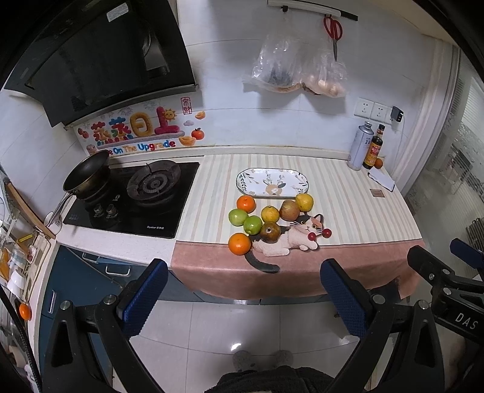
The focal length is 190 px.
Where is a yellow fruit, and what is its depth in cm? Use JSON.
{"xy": [270, 214], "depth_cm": 57.8}
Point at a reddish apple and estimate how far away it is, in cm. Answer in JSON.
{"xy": [289, 210], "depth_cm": 57.9}
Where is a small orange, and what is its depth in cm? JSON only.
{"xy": [378, 163], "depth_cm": 76.6}
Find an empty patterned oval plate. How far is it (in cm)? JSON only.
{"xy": [272, 183], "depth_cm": 72.3}
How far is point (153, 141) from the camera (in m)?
0.822
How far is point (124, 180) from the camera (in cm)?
78.7
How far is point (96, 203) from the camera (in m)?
0.683
